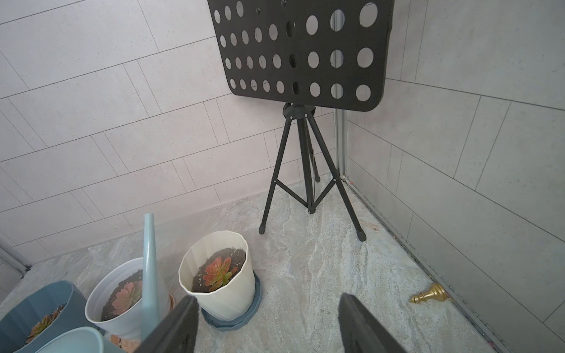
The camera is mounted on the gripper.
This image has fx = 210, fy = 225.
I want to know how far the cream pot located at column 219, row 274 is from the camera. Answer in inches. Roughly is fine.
16 in
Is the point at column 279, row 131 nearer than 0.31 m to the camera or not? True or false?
False
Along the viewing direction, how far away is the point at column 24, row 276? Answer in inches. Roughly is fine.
24 in
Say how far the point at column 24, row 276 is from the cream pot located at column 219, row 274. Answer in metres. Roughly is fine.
0.75 m
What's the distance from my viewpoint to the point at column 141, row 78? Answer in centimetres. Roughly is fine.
54 cm
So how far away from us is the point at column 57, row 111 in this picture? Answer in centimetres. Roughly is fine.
52 cm
